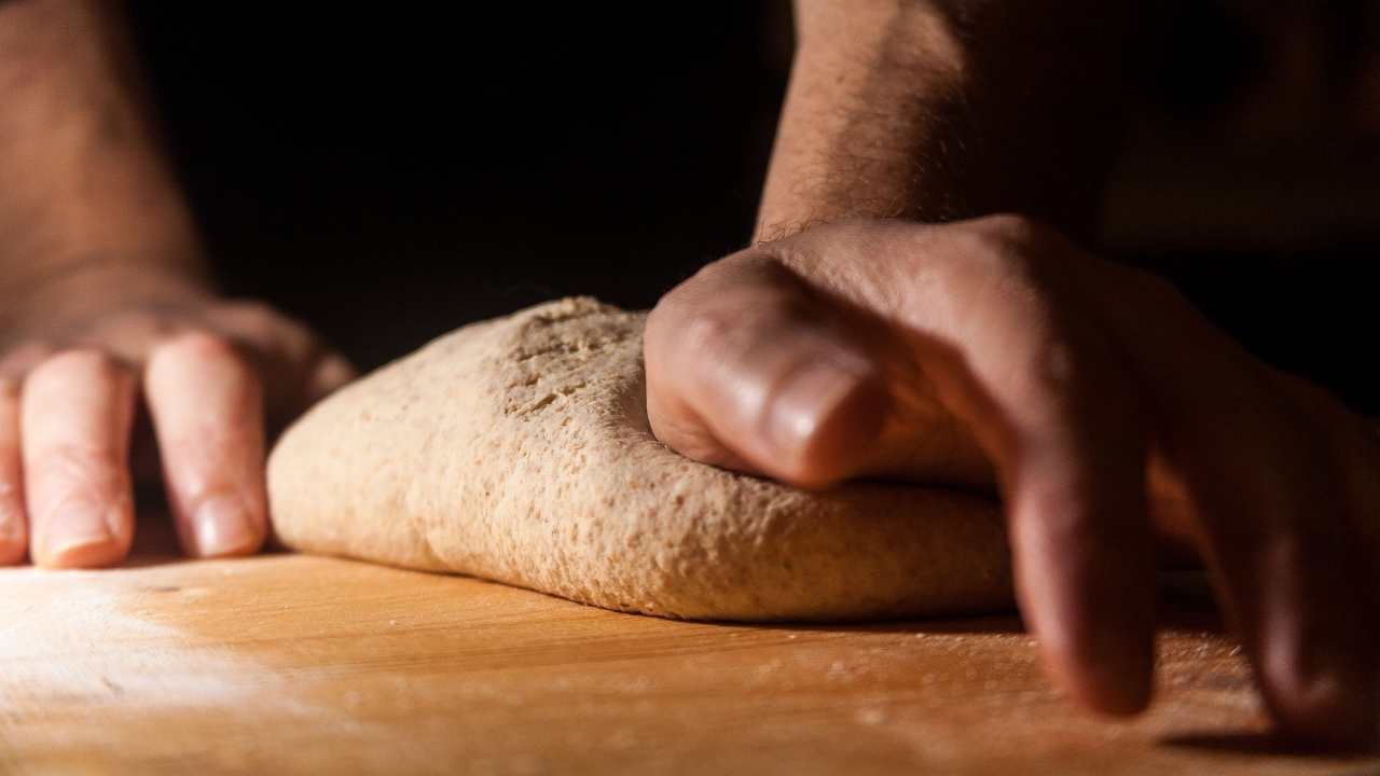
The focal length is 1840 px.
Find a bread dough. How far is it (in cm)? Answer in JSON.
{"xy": [605, 492], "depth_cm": 50.4}
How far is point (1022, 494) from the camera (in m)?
0.371
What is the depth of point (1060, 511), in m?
0.366
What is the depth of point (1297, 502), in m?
0.384
